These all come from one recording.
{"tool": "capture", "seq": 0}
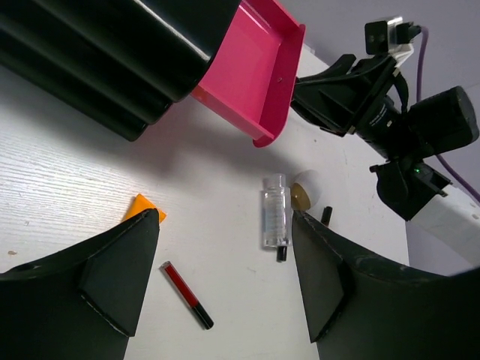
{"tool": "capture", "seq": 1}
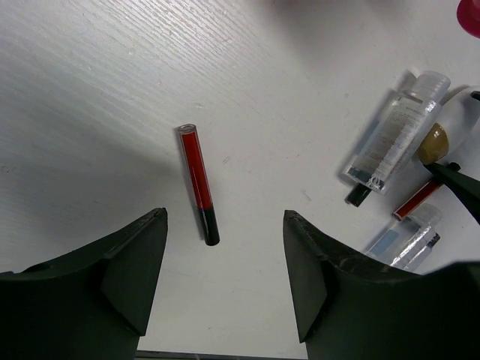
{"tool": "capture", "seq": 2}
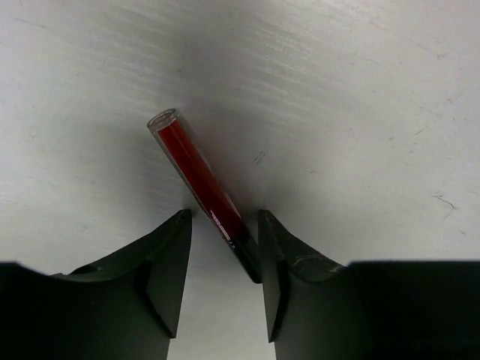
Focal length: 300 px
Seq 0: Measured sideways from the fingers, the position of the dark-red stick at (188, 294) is 5 centimetres left.
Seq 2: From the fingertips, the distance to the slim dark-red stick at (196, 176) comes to 3 centimetres.
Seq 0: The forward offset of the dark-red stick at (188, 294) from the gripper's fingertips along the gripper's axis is 4 centimetres.
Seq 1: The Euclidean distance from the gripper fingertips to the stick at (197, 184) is 8 centimetres.
